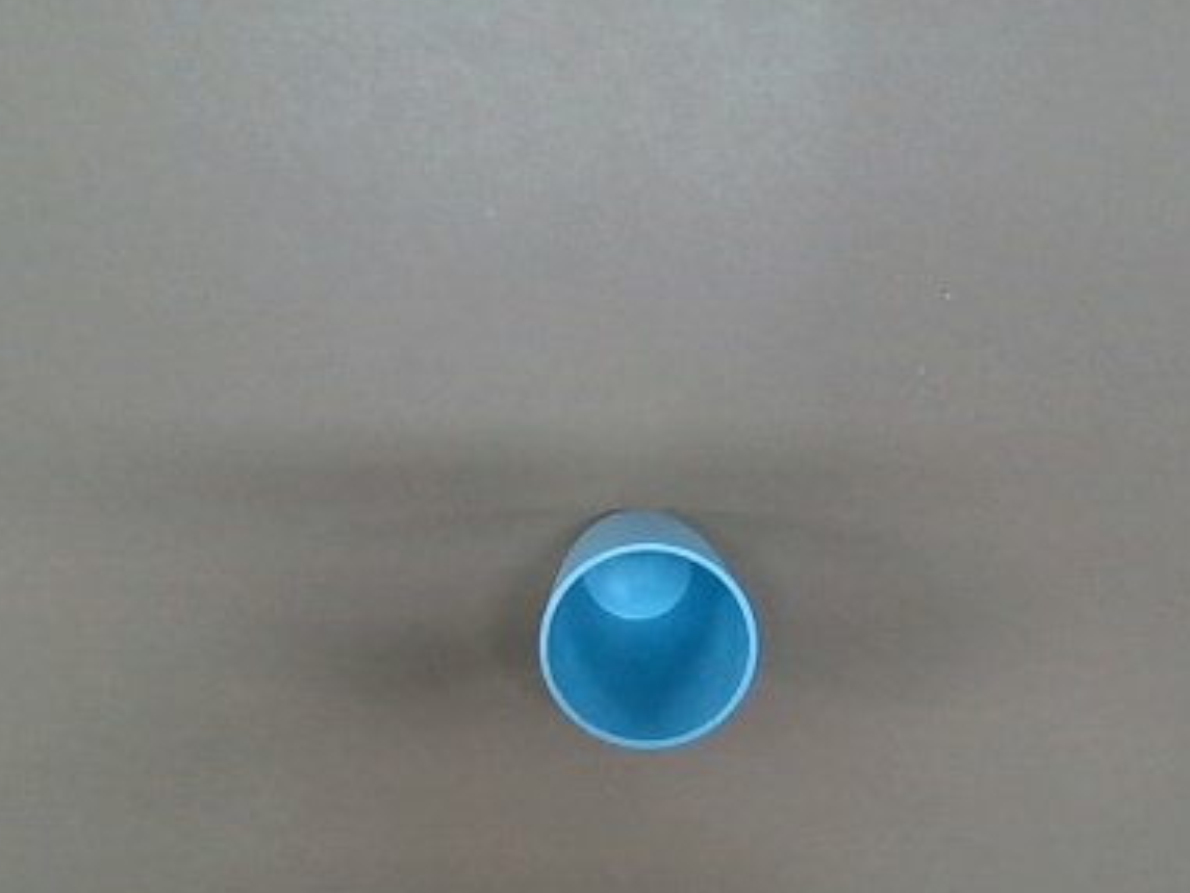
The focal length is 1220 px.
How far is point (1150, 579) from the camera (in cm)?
54.6
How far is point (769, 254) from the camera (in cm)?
50.6
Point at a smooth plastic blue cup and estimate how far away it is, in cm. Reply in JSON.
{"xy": [651, 632], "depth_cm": 53.6}
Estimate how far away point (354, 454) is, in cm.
52.2
